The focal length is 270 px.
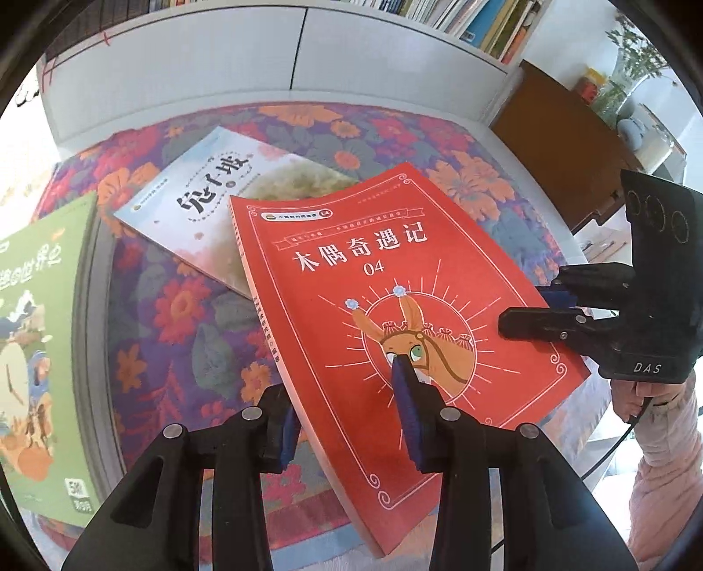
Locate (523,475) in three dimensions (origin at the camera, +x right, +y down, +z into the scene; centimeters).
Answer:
(4.7, 4.9, 4.9)

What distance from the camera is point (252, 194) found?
22.3cm

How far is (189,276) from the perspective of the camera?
0.175 metres

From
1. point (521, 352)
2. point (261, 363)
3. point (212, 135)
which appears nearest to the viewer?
point (521, 352)

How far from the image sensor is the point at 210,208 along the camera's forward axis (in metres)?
0.204

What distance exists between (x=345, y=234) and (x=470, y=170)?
0.295 metres

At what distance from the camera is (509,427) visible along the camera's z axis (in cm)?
11.3

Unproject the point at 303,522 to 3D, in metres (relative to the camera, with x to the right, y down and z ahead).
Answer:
(-0.028, 0.143, 0.121)

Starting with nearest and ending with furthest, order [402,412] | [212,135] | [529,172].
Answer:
1. [402,412]
2. [212,135]
3. [529,172]

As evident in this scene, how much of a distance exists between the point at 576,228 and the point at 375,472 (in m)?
0.594

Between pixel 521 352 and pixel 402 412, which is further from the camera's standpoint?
pixel 521 352

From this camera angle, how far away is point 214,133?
249mm

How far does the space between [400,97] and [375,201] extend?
16.73 inches

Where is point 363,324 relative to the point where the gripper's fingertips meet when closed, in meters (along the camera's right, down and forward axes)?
(0.008, -0.018, 0.015)

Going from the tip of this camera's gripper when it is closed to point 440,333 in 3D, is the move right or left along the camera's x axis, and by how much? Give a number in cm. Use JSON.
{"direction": "right", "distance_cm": 5.2}

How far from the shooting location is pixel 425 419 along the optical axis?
78 mm

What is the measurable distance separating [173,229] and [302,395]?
17.9 cm

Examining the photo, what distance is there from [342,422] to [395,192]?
0.582 feet

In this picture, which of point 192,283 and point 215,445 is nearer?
point 215,445

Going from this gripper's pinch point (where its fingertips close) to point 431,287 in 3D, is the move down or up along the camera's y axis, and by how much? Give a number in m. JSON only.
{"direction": "up", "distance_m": 0.039}

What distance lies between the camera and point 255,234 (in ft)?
0.522

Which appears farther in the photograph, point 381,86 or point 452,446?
point 381,86

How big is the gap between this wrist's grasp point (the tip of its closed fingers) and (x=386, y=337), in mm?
27

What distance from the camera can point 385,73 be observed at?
389 mm

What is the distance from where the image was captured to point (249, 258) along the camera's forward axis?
0.143m

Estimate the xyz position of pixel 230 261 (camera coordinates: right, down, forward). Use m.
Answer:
(-0.089, -0.024, 0.188)

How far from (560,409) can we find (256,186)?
38.6 centimetres
